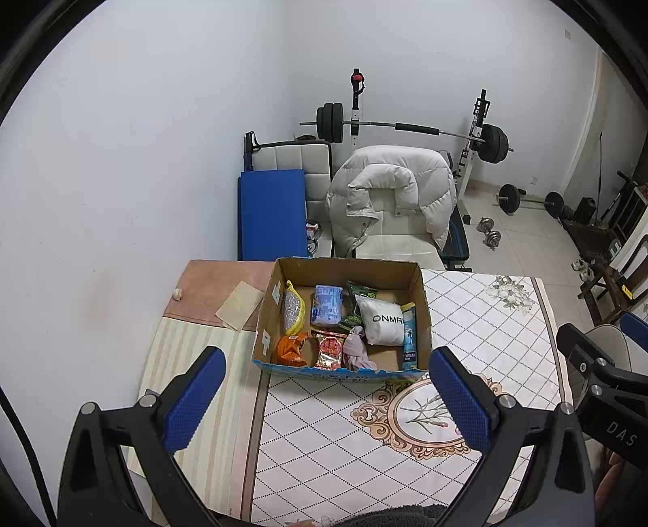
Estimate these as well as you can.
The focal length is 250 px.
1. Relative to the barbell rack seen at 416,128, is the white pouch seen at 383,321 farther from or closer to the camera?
Closer.
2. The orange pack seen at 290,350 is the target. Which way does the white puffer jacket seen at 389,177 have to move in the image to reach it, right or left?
Left.
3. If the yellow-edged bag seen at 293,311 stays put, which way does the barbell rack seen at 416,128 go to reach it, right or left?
Left.
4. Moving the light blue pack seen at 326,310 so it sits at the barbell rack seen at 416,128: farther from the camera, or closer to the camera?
Farther.
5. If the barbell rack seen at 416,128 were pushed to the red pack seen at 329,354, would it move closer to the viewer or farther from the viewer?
Closer.
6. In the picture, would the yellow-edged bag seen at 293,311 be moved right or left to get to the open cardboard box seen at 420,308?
Right.
